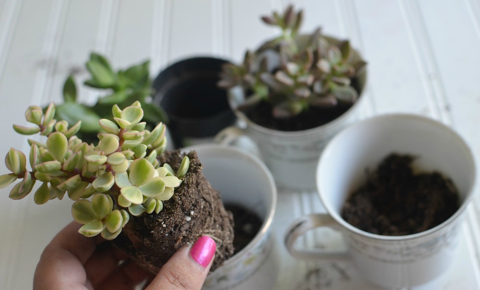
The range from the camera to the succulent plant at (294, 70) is 42 cm.
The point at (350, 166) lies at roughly 42 cm from the camera.
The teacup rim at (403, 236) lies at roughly 36 cm from the camera.
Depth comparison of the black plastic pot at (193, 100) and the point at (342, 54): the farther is the black plastic pot at (193, 100).
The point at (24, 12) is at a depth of 56 cm.
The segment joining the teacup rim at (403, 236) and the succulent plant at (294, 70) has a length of 12 cm.
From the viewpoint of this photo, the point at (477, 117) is 46 cm away.
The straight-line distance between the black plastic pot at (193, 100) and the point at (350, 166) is 13 cm.
